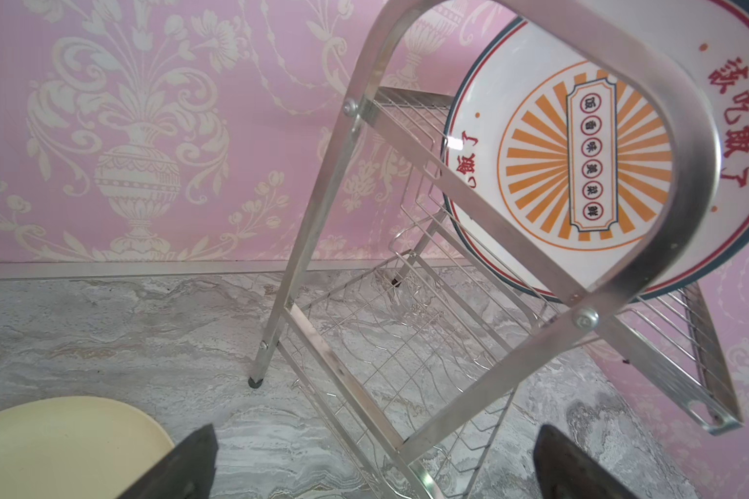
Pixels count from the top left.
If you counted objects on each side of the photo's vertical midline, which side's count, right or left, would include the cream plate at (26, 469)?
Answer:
left
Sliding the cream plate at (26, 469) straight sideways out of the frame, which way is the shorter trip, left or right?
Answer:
left
